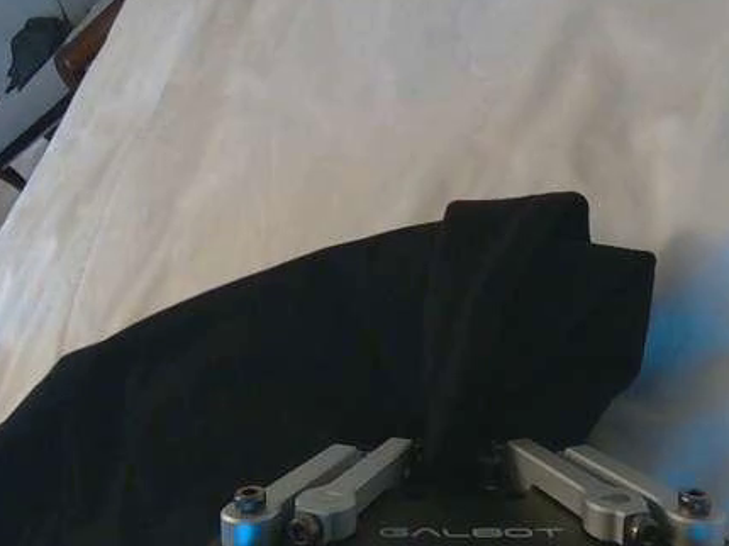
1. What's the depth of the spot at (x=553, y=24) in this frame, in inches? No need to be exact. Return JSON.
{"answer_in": 12}
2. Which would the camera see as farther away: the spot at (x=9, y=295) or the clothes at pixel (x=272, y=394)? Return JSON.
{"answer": "spot at (x=9, y=295)"}
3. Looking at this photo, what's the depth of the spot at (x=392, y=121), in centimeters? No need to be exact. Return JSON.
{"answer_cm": 36}
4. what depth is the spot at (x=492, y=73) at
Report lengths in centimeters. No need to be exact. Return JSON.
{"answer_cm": 32}
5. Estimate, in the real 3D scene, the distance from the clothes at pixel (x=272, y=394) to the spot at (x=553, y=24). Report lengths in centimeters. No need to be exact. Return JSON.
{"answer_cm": 21}
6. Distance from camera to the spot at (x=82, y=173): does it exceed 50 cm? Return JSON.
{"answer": true}
